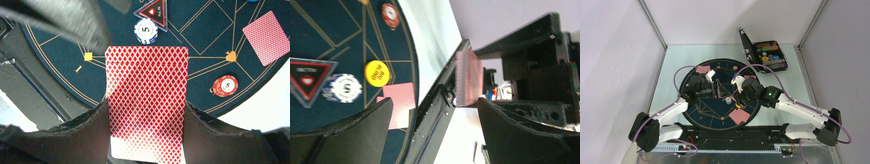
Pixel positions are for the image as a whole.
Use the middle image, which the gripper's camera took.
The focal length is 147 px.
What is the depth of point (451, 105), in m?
0.521
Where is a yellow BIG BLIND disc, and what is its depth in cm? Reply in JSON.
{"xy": [376, 73], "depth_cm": 27.5}
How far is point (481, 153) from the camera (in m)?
0.750
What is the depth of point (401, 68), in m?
0.338
